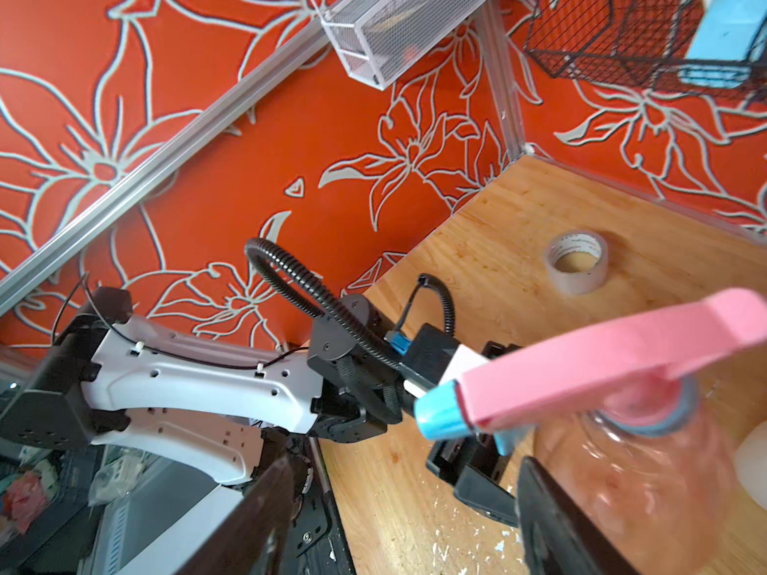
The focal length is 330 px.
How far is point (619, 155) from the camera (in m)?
0.605
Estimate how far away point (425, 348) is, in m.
0.193
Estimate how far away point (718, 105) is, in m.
0.432
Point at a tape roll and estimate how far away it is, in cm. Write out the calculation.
Position in the image: (581, 240)
Opposite edges: (569, 232), (587, 292)
Apparent size = √((587 - 569)² + (292 - 232)²) = 63 px
Physical size ≈ 10.2 cm
Depth = focal length × physical size / apparent size = 330 × 10.2 / 63 = 53.4 cm
